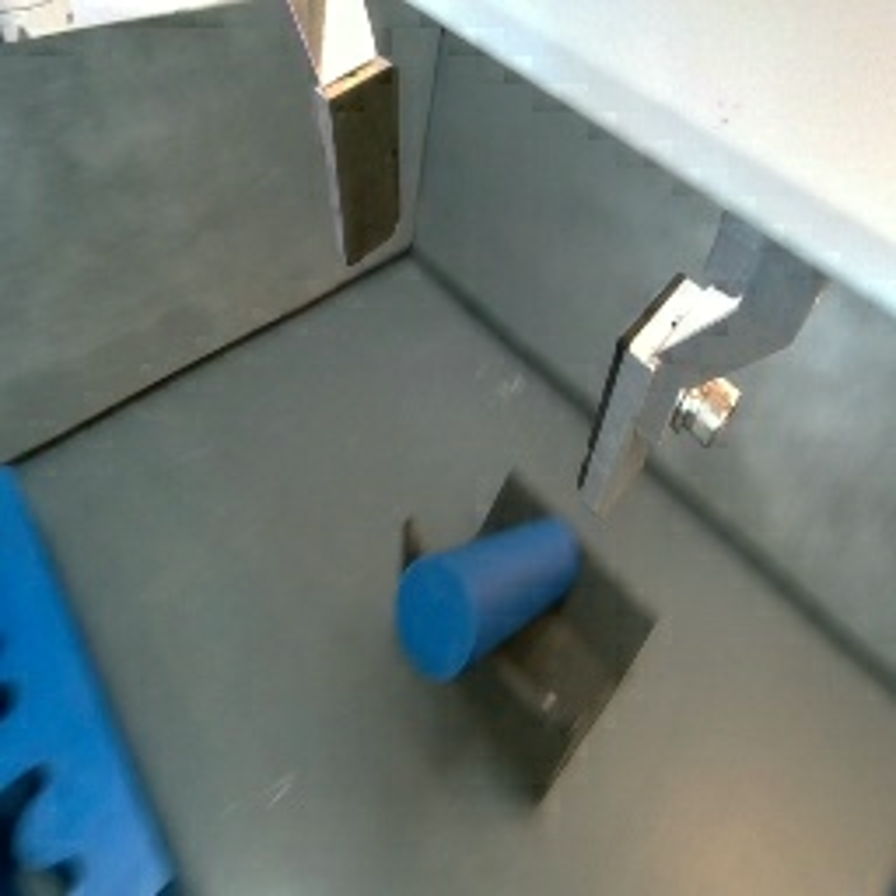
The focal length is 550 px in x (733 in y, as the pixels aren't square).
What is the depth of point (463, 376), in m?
0.494
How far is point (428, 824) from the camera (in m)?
0.294
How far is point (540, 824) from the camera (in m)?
0.299
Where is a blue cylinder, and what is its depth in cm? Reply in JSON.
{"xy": [460, 603], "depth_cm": 23.0}
